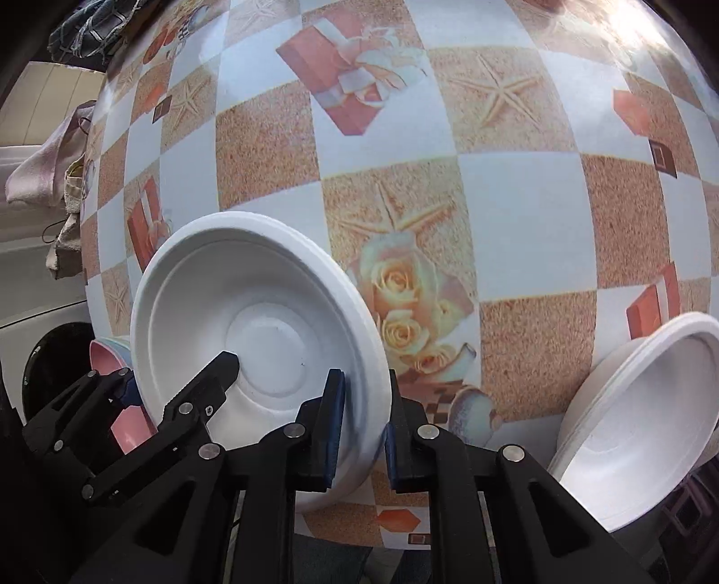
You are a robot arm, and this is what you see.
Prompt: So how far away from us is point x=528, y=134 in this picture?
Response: roughly 87 millimetres

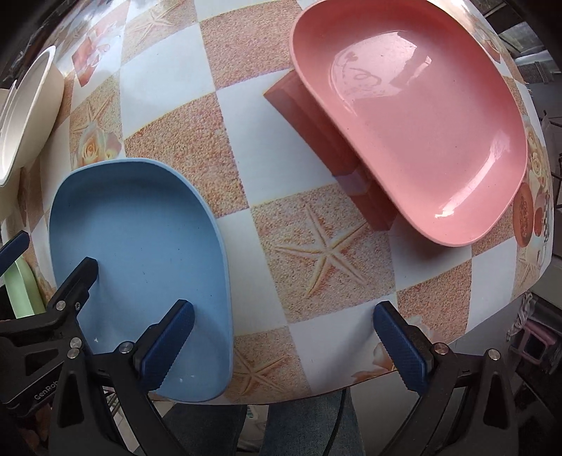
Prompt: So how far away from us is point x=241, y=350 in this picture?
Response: roughly 124 millimetres

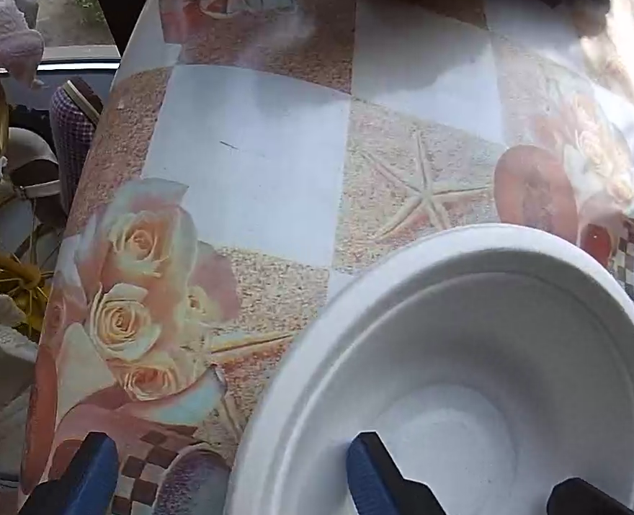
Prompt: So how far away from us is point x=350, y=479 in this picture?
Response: roughly 103 millimetres

